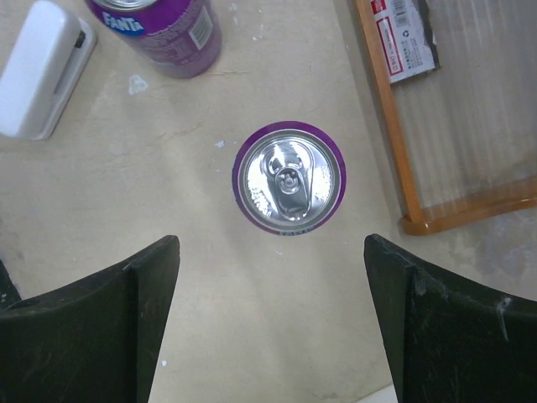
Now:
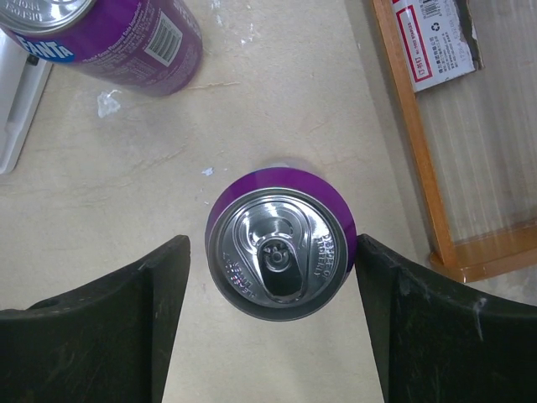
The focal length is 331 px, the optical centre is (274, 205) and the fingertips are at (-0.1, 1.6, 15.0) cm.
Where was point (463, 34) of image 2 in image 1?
[426, 40]
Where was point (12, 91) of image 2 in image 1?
[61, 67]
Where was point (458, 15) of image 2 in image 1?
[423, 26]
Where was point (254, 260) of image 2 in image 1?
[272, 185]
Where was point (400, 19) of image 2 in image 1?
[379, 27]
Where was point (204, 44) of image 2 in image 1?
[222, 39]
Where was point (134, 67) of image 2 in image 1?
[178, 46]
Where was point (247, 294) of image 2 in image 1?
[265, 212]
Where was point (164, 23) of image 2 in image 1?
[204, 14]
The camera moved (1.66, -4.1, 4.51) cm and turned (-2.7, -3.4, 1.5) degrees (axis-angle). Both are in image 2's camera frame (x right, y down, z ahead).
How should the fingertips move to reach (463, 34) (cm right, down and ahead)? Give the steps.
Match in image 1: (426, 40)
Lens distortion: small
Corrected for the turn = (426, 40) rotated by (2.7, 3.4, -1.5) degrees = (450, 10)
Parallax in y = 10 − 34 = -24 px
Pixels from centre = 10 − 205 = -195 px
Depth = (focal length × move down − pixels from centre × move ahead) / parallax = (331 × (-4.1) − (-195) × 4.51) / (-24) = (-1357.1 − (-879.45)) / (-24) = -477.65 / (-24) = 19.9 cm
Right of the camera ≈ 11.5 cm
Down from the camera ≈ -10.4 cm
Offset = (right, down, depth) − fingertips = (11.5, -10.4, 19.9) − (-0.1, 1.6, 15.0) = (11.6, -12.0, 4.9) cm
Is that point where the fingertips would close? no
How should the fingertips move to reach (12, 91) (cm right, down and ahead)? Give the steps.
Match in image 1: (61, 67)
Lens distortion: small
Corrected for the turn = (61, 67) rotated by (2.7, 3.4, -1.5) degrees = (80, 59)
Parallax in x = 80 − 12 = 68 px
Pixels from centre = 80 − 274 = -194 px
Depth = (focal length × move right − pixels from centre × move ahead) / parallax = (331 × 1.66 − (-194) × 4.51) / 68 = (549.46 − (-874.94)) / 68 = 1424.4 / 68 = 20.9 cm
Right of the camera ≈ -16.8 cm
Down from the camera ≈ -7.3 cm
Offset = (right, down, depth) − fingertips = (-16.8, -7.3, 20.9) − (-0.1, 1.6, 15.0) = (-16.7, -8.9, 5.9) cm
Is that point where the fingertips would close? no
